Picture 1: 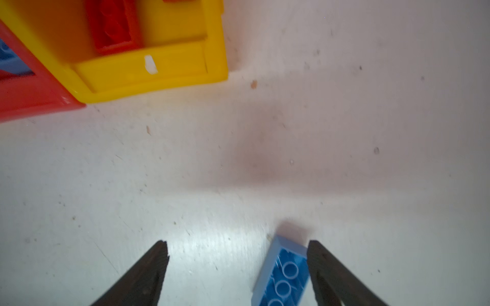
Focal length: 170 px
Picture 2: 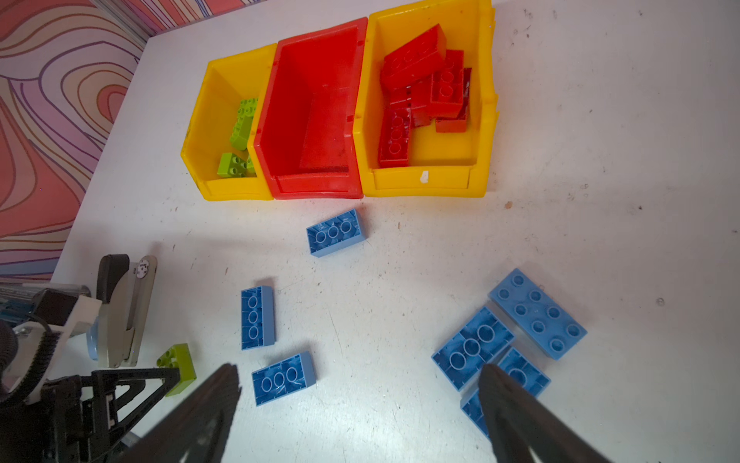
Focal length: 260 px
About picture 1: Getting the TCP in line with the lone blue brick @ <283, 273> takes 1.6 inches right and 2.3 inches down.
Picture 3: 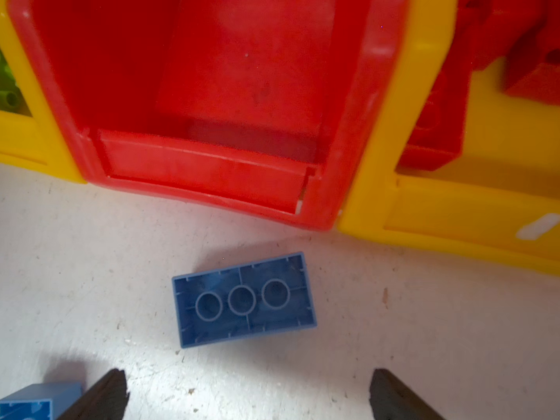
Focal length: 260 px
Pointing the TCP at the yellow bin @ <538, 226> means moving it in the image up.
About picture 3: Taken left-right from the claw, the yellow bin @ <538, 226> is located 4.1 inches right.
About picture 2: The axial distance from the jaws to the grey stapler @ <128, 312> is 9.1 inches.
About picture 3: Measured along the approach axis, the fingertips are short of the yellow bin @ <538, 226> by 0.8 inches.
